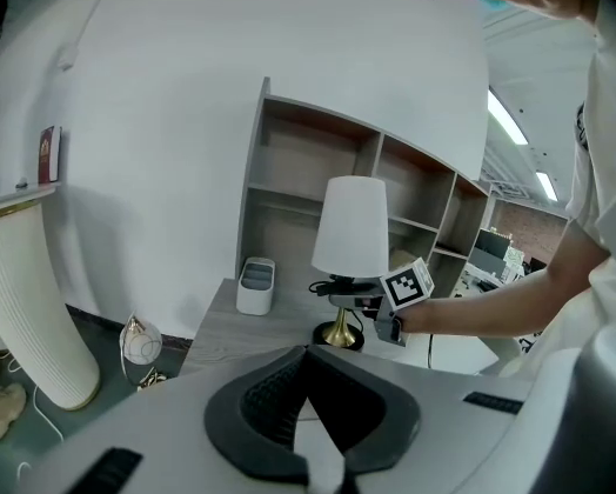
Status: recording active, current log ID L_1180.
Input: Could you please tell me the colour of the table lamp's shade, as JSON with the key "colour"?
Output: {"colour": "white"}
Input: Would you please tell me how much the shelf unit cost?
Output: I'm sorry, but I can't tell its price from the photo.
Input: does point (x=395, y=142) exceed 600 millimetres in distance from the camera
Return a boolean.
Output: false
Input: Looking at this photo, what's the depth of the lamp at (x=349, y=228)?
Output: It's 315 millimetres away.
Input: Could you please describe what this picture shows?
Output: A wide-angle view from a gripper shows a person reaching towards a table lamp on a desk, with a wooden shelf unit and a plain wall behind it.
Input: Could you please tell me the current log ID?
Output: It's L_1180.
